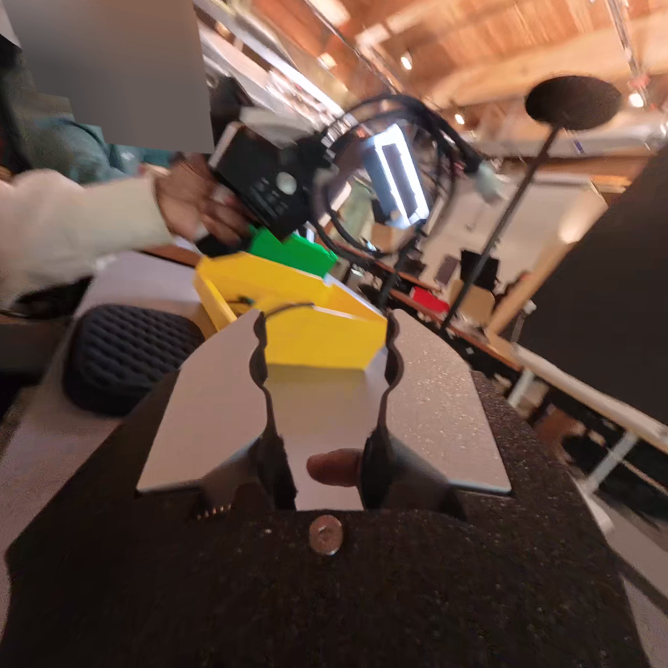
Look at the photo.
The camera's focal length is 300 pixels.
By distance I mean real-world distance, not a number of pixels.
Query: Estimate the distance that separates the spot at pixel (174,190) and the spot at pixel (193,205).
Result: 1.9 centimeters.
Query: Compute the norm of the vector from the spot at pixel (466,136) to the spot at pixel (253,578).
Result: 494.7 centimeters.
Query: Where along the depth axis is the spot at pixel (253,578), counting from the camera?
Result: 4.5 centimeters.
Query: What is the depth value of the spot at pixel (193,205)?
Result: 27.4 centimeters.
